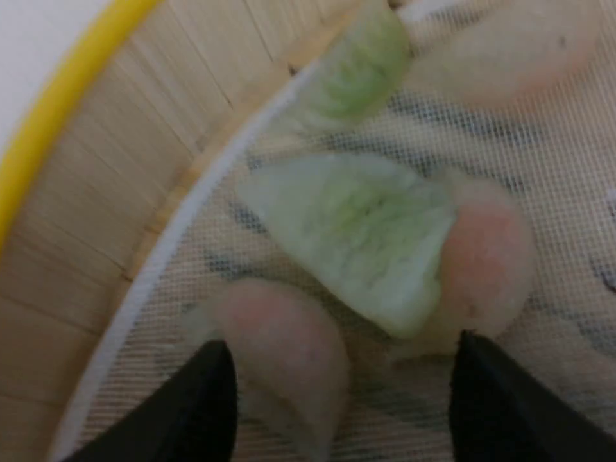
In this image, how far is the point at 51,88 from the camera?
0.392ft

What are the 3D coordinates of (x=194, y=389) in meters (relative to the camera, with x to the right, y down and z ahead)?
(-0.018, 0.025, 0.093)

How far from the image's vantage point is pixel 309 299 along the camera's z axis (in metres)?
0.132

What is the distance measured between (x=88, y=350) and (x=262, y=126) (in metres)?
0.069

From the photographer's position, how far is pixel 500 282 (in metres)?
0.122

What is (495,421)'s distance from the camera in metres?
0.091

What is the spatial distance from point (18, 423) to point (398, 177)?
95 mm

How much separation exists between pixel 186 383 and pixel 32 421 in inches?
1.72

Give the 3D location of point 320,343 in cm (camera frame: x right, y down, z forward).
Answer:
(0.3, 2.5, 12.7)

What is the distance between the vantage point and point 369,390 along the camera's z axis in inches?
4.86

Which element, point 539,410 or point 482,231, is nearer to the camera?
point 539,410

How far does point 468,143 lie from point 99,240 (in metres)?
0.088

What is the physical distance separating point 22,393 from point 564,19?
0.483 ft

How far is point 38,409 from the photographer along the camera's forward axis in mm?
120

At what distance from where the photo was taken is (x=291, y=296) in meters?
0.132

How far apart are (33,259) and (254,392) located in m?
0.052

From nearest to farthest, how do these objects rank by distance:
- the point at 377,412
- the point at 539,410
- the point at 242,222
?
the point at 539,410 → the point at 377,412 → the point at 242,222

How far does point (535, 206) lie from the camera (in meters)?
0.128

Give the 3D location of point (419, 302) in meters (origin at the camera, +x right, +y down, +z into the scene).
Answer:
(0.023, 0.015, 0.120)

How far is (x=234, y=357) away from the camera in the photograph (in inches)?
4.99

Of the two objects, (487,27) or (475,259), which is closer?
(475,259)

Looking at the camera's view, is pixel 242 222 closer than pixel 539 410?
No

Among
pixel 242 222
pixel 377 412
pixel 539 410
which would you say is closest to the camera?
pixel 539 410
